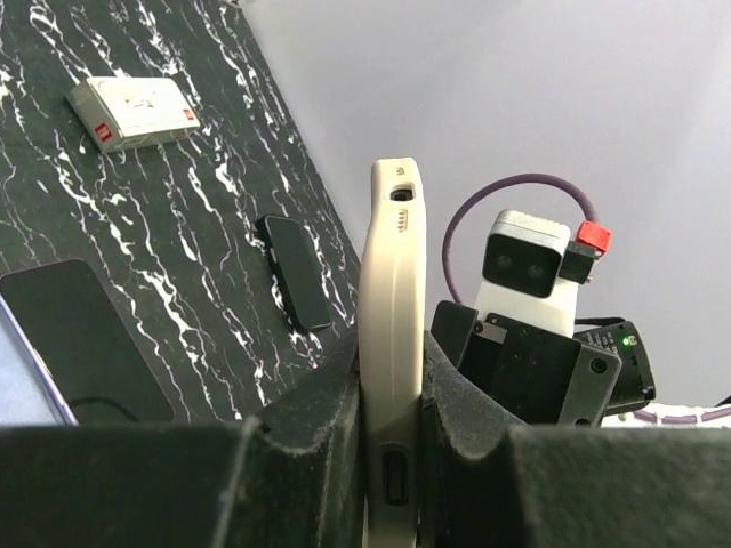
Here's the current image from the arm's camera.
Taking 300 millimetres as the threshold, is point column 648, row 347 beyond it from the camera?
yep
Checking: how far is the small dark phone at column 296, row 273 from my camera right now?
616 millimetres
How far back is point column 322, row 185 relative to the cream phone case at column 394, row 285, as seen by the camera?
706 millimetres
